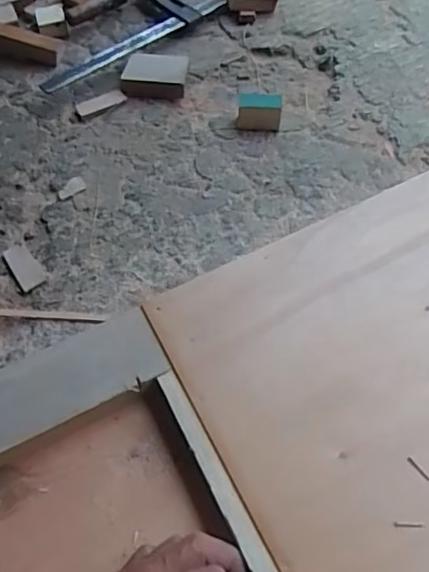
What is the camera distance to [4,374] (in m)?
0.50

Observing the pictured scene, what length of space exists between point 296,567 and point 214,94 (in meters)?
0.67

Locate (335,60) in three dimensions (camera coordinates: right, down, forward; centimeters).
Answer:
(19.0, -35.7, 87.5)

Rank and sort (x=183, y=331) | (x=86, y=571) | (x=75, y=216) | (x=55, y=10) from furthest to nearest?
(x=55, y=10) > (x=75, y=216) > (x=183, y=331) > (x=86, y=571)

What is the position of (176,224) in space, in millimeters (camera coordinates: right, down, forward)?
(-48, -78, 705)

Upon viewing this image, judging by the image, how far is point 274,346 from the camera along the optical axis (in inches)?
19.96

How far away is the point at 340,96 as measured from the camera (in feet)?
2.74

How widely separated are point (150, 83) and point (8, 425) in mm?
558

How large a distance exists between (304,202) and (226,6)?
434mm

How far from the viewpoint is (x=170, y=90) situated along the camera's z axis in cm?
83.4

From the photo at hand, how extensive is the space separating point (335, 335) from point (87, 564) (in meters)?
0.27

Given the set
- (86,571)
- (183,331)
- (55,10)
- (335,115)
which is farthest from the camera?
(55,10)

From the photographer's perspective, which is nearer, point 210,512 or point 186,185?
point 210,512

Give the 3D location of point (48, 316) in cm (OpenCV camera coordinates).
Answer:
(-18.8, 3.3, 63.8)

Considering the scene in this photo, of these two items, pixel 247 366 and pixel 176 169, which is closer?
pixel 247 366

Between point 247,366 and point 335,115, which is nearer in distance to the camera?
point 247,366

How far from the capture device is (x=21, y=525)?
1.528 feet

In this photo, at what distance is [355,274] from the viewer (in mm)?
545

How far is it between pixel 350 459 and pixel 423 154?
1.548ft

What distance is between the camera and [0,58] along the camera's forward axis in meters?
0.89

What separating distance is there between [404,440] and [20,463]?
31.1 centimetres

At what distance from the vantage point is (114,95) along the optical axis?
840 mm

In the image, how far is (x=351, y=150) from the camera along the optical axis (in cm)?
77.7
